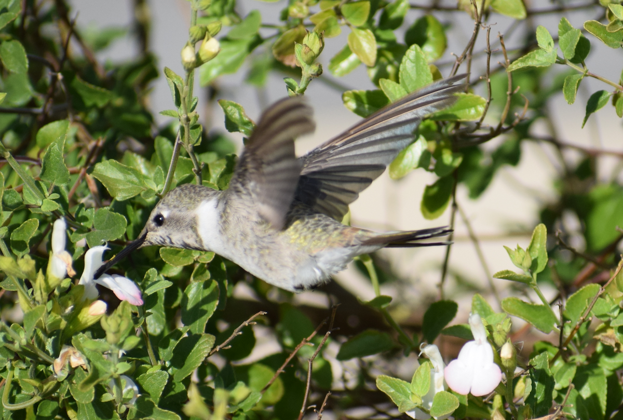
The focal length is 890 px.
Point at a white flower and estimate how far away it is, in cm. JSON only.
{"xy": [474, 364], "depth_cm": 21.8}
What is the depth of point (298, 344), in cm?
29.2
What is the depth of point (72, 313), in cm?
21.8
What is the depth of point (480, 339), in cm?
21.9
